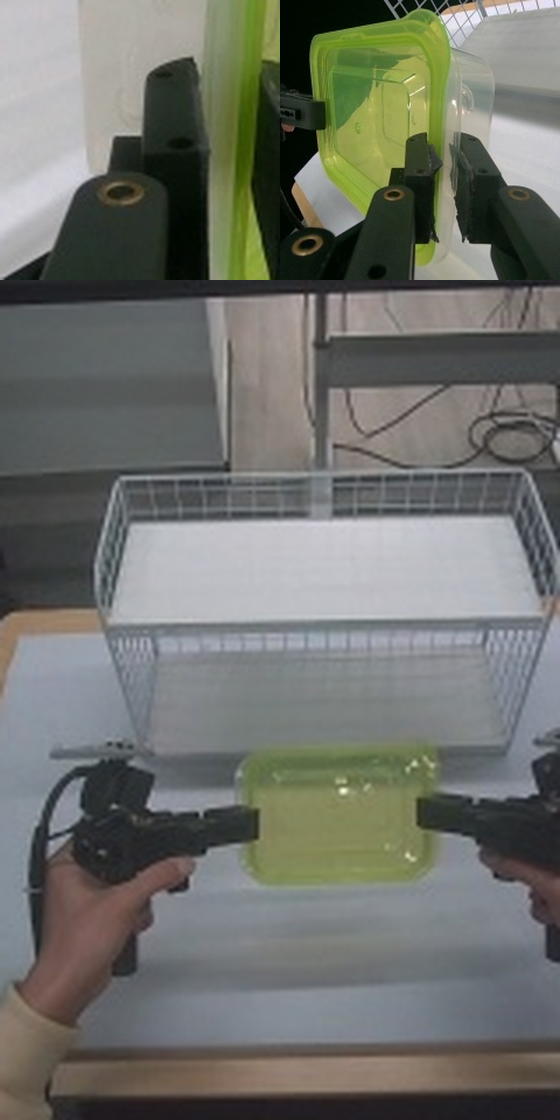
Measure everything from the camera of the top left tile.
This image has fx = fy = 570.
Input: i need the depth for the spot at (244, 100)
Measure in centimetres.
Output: 10.5 cm
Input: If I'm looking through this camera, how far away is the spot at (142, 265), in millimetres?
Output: 63 mm
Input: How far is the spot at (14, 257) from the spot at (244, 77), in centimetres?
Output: 16.9 cm
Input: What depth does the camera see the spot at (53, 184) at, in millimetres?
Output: 272 mm
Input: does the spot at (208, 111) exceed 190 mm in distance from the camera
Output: No
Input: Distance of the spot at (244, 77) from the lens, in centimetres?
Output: 10.3 cm
